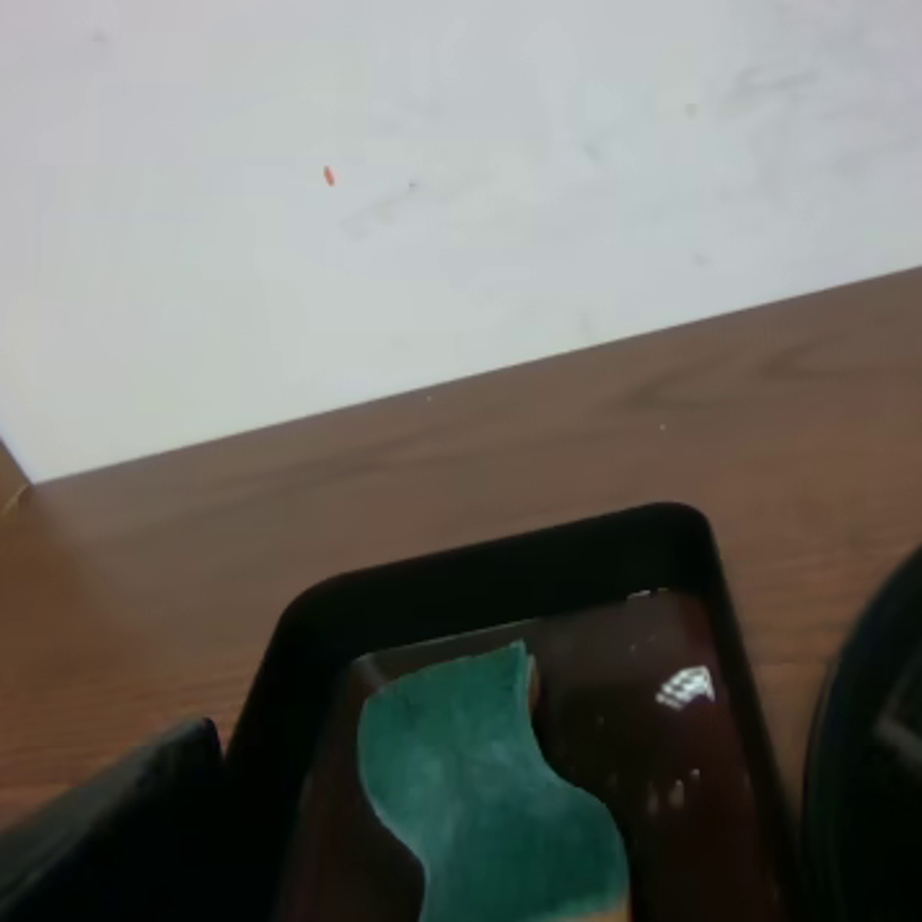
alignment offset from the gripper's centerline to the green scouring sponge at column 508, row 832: left by 8 millimeters, down by 136 millimeters
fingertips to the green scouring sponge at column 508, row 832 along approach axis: 106 millimeters
